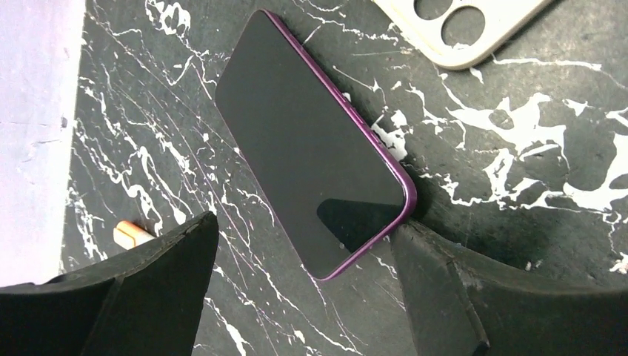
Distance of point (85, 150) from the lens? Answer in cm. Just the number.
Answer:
39.2
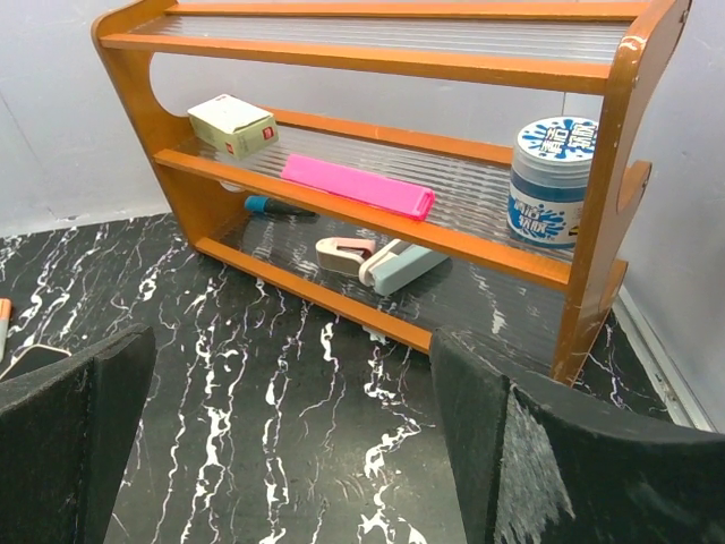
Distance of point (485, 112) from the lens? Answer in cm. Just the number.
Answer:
70.0
